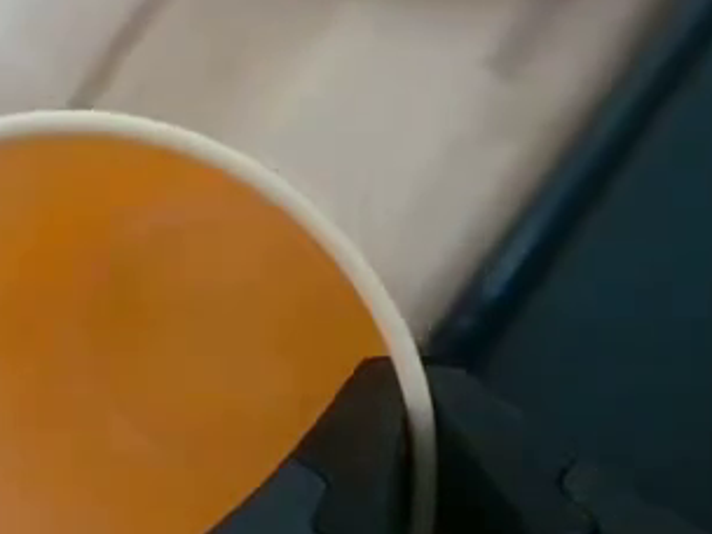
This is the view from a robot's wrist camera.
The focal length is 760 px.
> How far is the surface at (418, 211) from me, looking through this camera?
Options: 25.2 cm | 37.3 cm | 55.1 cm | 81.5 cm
25.2 cm
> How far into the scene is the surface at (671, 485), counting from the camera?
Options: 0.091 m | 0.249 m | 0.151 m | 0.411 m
0.249 m
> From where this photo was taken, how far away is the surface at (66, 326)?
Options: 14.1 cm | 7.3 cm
14.1 cm
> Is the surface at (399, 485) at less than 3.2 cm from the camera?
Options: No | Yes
No
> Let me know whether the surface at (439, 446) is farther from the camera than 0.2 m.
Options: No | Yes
No
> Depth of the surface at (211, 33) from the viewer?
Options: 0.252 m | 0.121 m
0.252 m
